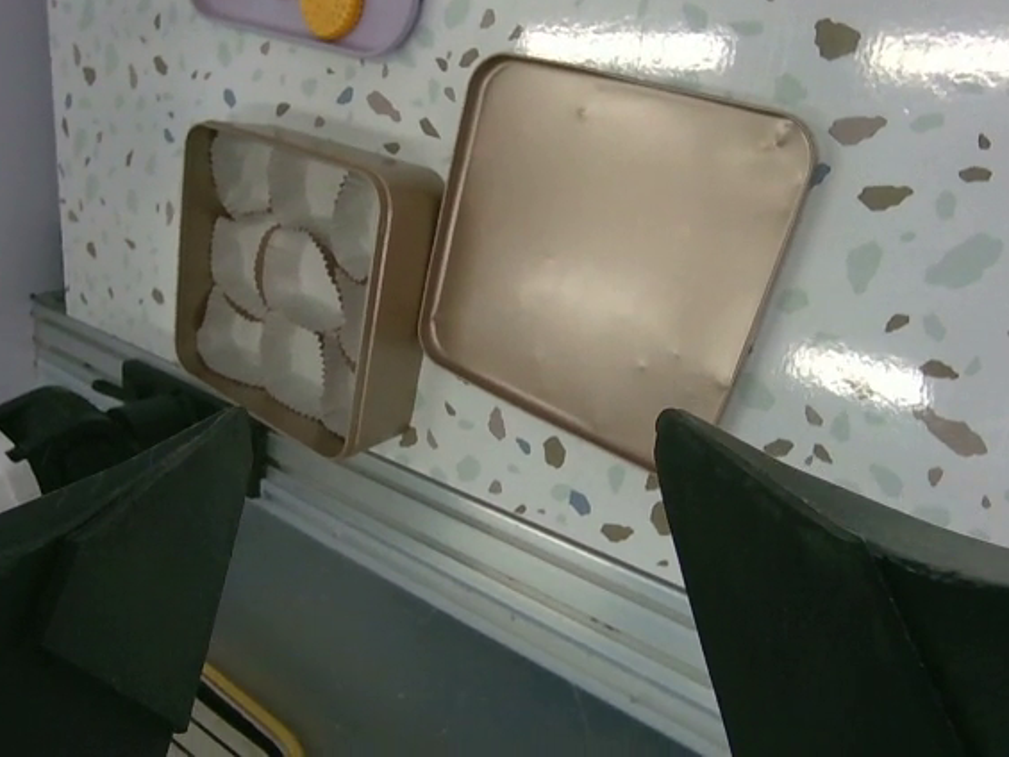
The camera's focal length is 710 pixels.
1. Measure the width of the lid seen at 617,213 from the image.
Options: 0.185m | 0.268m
0.185m
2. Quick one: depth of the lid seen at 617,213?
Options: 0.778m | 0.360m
0.360m
